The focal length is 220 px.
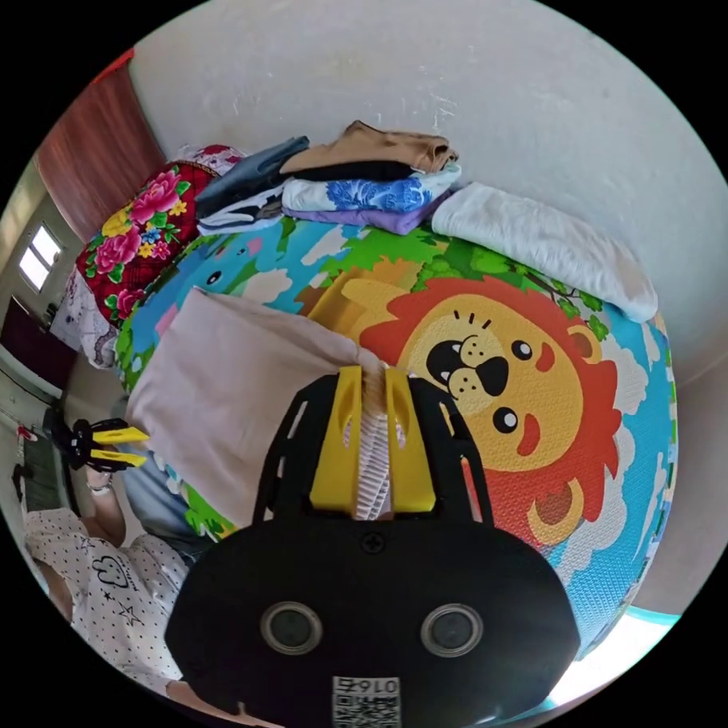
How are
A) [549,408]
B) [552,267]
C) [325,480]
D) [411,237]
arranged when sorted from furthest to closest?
[411,237] > [552,267] > [549,408] > [325,480]

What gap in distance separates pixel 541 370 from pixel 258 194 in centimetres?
77.2

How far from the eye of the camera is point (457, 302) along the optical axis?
0.327 metres

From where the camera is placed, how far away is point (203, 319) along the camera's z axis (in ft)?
1.188

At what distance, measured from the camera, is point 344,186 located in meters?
0.386

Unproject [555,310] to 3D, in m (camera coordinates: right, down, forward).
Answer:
(0.322, -0.094, 0.289)

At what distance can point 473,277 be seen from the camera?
1.138 feet

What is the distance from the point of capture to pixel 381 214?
0.409m

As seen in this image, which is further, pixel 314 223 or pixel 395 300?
pixel 314 223

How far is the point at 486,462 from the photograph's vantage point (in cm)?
21.8

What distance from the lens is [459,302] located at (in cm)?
32.6

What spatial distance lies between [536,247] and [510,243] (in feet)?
0.166

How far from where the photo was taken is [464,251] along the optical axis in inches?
15.00

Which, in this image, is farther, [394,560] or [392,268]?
[392,268]

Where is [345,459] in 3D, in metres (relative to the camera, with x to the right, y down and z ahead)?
(-0.006, 0.031, 0.070)

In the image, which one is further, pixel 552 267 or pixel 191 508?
pixel 552 267

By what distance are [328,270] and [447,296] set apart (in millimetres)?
231

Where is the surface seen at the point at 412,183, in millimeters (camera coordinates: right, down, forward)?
(86, -333, 332)

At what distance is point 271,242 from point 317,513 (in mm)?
635

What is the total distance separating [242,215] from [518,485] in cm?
83.8

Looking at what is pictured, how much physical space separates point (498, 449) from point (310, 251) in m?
0.507

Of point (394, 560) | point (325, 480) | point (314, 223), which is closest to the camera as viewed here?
point (394, 560)

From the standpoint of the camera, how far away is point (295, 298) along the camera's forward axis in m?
0.395
